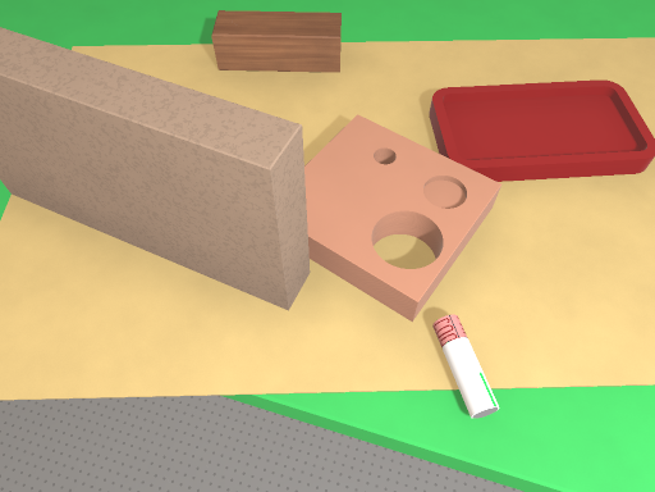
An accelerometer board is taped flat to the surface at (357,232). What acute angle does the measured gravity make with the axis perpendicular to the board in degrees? Approx. 0 degrees.
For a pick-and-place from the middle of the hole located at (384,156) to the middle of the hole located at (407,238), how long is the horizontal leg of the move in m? Approx. 0.082 meters.
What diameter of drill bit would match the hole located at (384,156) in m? Approx. 0.018 meters.
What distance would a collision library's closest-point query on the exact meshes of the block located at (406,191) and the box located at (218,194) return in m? Approx. 0.010 meters.
